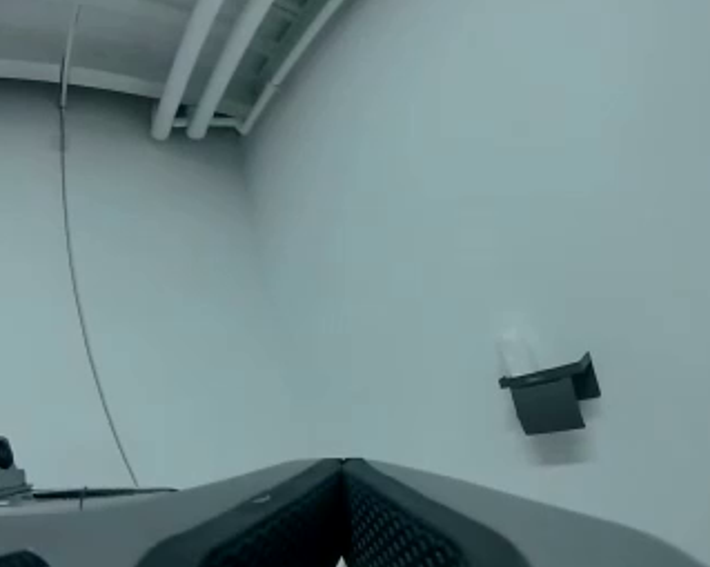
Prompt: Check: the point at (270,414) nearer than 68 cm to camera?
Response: No

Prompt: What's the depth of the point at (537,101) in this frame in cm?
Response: 68.0

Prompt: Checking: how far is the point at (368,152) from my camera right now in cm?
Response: 108.6

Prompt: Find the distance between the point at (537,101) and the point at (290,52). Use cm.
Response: 110.5

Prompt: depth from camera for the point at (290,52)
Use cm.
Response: 129.7

